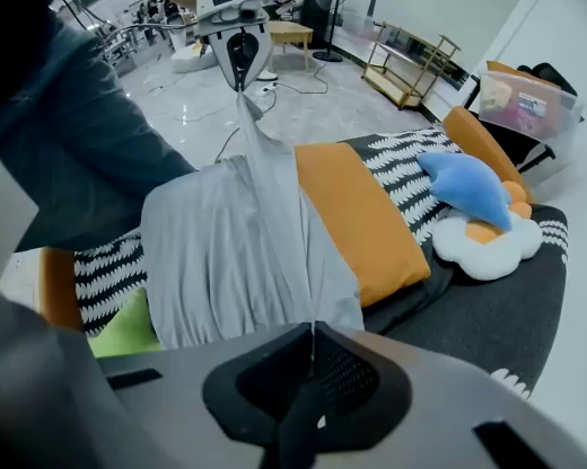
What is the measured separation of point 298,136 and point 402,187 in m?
0.837

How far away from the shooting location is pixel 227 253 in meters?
0.230

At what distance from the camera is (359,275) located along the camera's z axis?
25.0cm

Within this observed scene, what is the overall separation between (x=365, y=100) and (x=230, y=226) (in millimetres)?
1792

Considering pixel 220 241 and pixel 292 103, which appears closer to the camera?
pixel 220 241

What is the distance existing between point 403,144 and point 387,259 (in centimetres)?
49.6

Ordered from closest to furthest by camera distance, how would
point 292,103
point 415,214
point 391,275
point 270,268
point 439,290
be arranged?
point 270,268
point 391,275
point 439,290
point 415,214
point 292,103

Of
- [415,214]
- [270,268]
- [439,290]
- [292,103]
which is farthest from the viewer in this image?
[292,103]

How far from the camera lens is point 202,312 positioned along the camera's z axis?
203 mm

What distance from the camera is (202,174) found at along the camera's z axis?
0.290m

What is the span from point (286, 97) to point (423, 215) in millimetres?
1432

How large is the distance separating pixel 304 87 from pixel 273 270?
1776 mm

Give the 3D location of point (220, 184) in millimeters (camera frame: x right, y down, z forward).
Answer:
(-123, -84, 273)

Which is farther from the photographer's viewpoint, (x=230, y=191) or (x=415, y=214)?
(x=415, y=214)

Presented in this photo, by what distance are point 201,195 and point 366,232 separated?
0.285 meters

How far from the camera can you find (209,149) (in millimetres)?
1000

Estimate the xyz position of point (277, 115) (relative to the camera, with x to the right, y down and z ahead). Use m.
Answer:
(-0.139, -0.870, 1.110)

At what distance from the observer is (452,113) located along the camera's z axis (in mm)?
487

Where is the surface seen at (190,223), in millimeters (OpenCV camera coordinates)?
(-163, -17, 251)

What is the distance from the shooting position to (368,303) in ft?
0.872

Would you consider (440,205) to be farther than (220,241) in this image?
Yes

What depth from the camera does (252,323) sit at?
7.90 inches

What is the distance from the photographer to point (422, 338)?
0.763 feet
